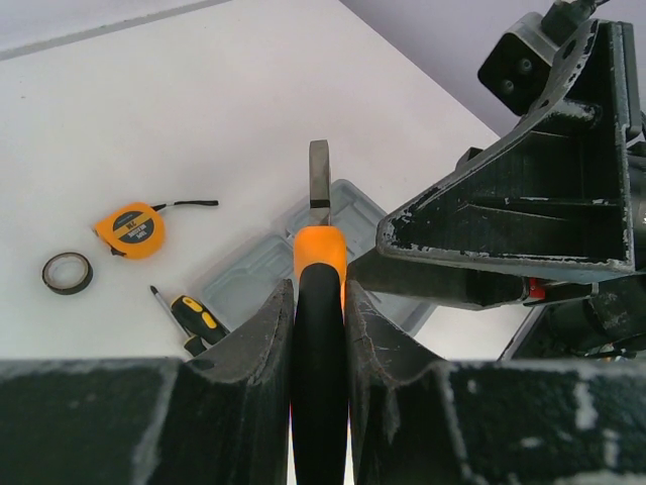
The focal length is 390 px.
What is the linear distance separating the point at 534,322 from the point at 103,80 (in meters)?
0.661

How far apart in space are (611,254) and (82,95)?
0.590 meters

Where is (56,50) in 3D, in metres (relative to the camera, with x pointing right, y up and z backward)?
(-0.368, 0.263, -0.529)

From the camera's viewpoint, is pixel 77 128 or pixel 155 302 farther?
pixel 77 128

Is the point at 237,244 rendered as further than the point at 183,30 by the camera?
No

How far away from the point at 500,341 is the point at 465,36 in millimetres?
533

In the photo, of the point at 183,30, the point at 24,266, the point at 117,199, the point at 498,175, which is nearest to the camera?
the point at 498,175

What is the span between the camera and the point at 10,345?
0.354 m

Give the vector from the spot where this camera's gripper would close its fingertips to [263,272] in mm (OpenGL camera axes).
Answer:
(-69, -15, -299)

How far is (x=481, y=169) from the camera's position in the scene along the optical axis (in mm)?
144

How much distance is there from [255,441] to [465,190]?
110 millimetres

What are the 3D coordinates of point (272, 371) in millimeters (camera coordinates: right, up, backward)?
(-11, -26, -81)

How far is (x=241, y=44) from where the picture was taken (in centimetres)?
63.4

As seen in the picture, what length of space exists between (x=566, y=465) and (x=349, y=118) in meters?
0.626

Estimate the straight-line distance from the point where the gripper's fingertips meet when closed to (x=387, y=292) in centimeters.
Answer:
7.4

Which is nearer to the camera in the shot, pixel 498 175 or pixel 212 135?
pixel 498 175

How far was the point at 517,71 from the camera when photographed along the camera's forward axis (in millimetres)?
223

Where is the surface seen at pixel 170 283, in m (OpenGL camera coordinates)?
(-0.167, -0.043, -0.420)

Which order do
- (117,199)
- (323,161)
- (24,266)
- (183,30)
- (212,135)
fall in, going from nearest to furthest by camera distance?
(323,161) < (24,266) < (117,199) < (212,135) < (183,30)

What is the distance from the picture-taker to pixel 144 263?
42.3 centimetres

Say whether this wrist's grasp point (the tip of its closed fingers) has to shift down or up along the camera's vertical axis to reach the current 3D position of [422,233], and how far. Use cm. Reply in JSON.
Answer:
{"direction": "up", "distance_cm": 2.2}

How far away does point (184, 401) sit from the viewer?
0.043m

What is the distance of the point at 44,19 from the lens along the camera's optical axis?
1.689ft

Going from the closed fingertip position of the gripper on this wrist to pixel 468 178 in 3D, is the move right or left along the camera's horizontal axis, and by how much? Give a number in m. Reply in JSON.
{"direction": "right", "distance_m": 0.054}

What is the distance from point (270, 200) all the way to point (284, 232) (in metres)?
0.050

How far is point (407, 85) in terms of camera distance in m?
0.701

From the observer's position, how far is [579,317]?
464mm
